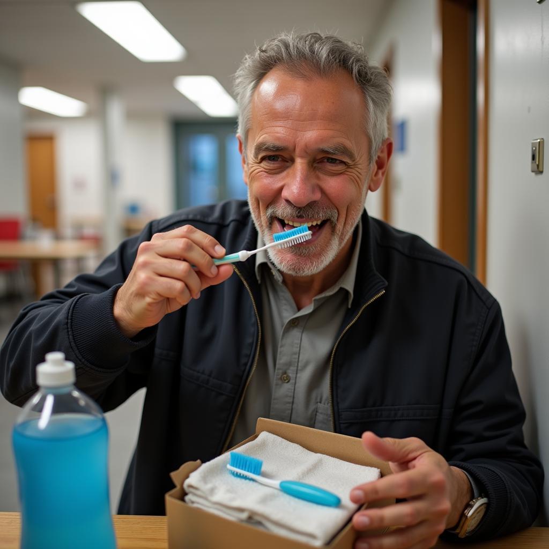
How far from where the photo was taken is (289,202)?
1256 mm

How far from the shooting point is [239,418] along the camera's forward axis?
128 centimetres

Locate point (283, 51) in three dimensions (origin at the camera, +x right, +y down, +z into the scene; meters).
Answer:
(0.02, -0.51, 1.29)

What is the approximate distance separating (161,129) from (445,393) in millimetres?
12553

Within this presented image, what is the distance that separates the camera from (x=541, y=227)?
123 centimetres

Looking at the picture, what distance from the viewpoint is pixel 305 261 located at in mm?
1276

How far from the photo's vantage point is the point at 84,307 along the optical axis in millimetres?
1090

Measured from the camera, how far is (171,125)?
1312 cm

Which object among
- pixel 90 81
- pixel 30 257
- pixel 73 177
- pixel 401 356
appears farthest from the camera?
pixel 73 177

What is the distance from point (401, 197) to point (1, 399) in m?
3.29

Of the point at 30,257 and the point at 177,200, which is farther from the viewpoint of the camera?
the point at 177,200

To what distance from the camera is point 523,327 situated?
4.52 ft

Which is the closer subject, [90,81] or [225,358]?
[225,358]

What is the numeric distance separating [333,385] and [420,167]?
2755 millimetres

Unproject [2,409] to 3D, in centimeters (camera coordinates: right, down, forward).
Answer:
(-174, 87, 366)

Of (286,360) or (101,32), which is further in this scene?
(101,32)

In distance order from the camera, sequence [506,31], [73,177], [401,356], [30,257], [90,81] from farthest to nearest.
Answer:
[73,177], [90,81], [30,257], [506,31], [401,356]

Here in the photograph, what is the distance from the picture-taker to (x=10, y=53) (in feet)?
23.7

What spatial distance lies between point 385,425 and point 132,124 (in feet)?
42.0

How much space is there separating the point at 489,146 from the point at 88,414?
1.51 metres

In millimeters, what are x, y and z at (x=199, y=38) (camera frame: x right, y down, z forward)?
(-857, -2682, 6496)

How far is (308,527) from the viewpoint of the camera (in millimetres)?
707

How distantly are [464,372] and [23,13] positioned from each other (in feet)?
19.2
